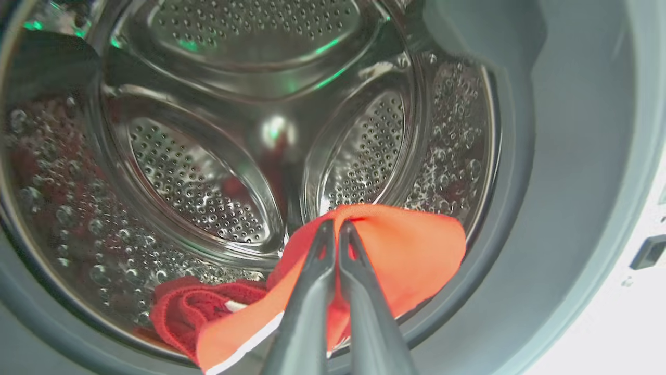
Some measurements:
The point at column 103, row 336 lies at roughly 6.6 in from the camera.
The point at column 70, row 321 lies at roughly 6.4 in from the camera.
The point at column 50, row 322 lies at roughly 5.9 in from the camera.
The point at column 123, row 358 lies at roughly 6.5 in from the camera.
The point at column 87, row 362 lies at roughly 5.8 in from the camera.
